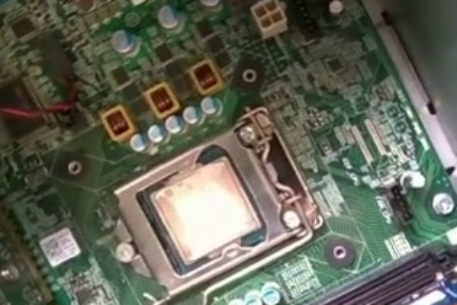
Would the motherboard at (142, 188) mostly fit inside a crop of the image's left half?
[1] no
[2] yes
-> [2]
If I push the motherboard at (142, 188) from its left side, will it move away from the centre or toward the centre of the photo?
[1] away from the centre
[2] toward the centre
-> [2]
